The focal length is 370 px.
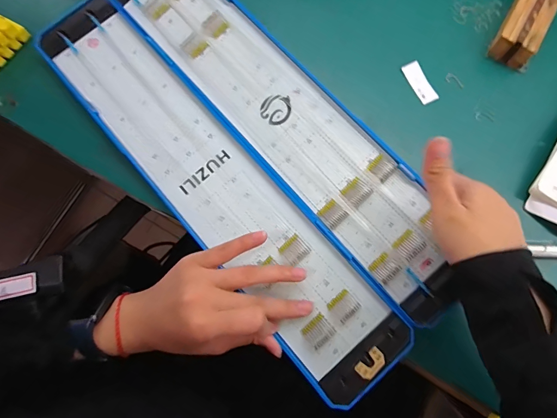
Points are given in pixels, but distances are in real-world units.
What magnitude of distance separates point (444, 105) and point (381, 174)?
0.124m

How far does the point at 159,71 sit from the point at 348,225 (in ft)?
0.781

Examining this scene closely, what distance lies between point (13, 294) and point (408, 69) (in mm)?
408

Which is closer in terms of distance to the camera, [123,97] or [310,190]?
[310,190]

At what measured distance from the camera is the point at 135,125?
360 mm

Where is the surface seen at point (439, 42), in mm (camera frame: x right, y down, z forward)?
(175, -182, 382)

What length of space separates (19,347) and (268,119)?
27.1cm

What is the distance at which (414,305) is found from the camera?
293 mm

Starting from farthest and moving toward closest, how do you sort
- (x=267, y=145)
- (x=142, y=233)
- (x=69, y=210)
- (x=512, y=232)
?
(x=69, y=210), (x=142, y=233), (x=267, y=145), (x=512, y=232)

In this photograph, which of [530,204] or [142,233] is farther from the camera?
[142,233]

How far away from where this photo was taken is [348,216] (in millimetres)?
312

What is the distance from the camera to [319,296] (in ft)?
1.005

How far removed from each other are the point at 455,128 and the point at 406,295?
0.180 meters

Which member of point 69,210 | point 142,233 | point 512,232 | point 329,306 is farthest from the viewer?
point 69,210

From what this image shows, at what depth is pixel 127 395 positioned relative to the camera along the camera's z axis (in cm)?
32.0

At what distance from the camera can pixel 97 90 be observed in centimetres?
36.7

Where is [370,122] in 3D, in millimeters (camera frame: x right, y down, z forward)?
(96, -90, 370)

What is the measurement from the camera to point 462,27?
1.271 ft

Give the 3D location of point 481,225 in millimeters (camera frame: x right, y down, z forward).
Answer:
(135, 10, 238)

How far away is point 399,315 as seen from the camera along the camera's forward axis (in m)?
0.294

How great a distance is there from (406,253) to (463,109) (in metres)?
0.174

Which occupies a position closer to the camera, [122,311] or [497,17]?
[122,311]

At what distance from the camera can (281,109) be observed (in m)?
0.337
